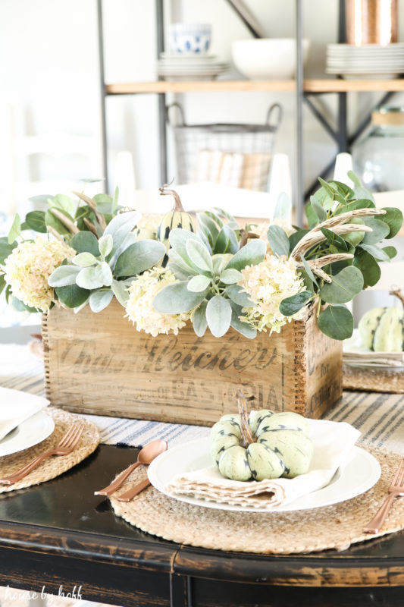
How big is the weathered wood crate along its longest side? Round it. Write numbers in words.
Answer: Forty-four centimetres
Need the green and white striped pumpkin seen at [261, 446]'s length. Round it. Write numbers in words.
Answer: Twelve centimetres
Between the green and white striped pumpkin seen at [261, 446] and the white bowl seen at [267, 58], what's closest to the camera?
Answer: The green and white striped pumpkin
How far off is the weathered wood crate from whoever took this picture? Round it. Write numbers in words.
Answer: One hundred seventy-four centimetres
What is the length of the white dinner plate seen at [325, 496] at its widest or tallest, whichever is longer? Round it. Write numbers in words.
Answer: Twenty-eight centimetres
